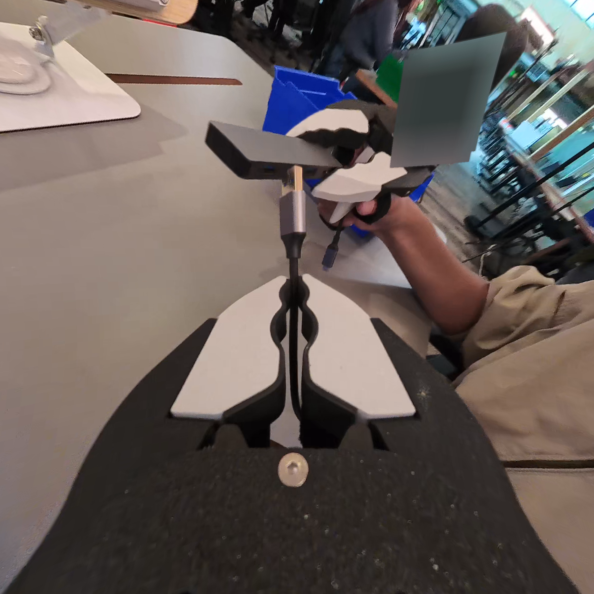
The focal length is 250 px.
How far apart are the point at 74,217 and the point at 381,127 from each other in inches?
11.30

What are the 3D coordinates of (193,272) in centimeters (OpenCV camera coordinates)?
(-10.5, -2.5, 25.3)

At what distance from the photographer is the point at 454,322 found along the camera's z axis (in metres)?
0.38

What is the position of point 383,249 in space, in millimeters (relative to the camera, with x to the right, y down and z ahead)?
(159, -88, 459)

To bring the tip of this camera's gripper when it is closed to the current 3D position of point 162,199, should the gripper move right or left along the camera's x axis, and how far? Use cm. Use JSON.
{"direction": "left", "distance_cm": 15.1}

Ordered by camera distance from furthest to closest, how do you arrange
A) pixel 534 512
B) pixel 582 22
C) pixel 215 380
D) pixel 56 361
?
1. pixel 582 22
2. pixel 534 512
3. pixel 56 361
4. pixel 215 380

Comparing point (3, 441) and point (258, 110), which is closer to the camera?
point (3, 441)

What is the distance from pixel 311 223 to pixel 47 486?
0.38 metres

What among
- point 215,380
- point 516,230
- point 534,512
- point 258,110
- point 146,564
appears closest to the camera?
point 146,564

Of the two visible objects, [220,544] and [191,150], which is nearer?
[220,544]

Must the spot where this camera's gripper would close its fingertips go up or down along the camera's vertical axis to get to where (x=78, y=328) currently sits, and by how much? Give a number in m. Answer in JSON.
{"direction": "down", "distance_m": 0.033}

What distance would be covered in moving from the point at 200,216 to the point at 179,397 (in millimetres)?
270

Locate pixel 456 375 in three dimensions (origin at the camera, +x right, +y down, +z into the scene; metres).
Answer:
(0.296, 0.145, 0.462)

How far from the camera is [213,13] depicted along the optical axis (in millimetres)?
2441

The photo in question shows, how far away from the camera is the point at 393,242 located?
0.34m

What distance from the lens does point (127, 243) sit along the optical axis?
23.6cm

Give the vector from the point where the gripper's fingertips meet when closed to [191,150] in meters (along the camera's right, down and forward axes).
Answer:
(-0.146, -0.195, 0.204)

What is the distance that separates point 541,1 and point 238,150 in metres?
7.40

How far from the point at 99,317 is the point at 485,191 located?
5873mm

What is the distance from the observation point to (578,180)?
3.74 m

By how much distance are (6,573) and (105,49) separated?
57.9 cm

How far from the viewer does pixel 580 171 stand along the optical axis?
12.670 ft

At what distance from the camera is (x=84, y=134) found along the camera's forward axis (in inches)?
10.88

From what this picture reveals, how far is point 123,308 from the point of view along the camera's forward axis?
206 mm

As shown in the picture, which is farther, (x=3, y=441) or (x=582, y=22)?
(x=582, y=22)

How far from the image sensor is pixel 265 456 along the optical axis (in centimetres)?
5.1

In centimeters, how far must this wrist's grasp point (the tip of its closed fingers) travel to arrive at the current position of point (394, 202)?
20.4
